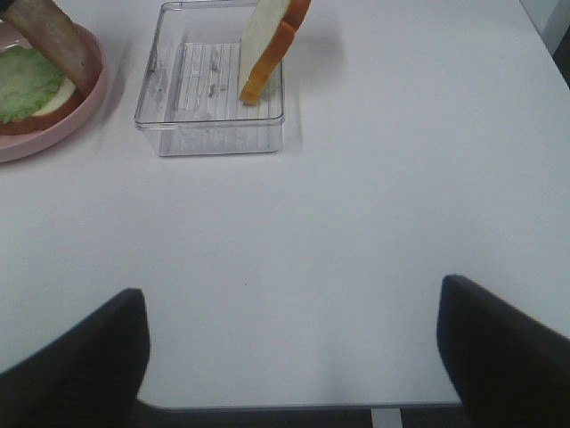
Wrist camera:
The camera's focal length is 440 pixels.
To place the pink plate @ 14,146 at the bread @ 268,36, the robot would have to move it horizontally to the right in the image.
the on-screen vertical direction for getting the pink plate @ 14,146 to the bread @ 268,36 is up
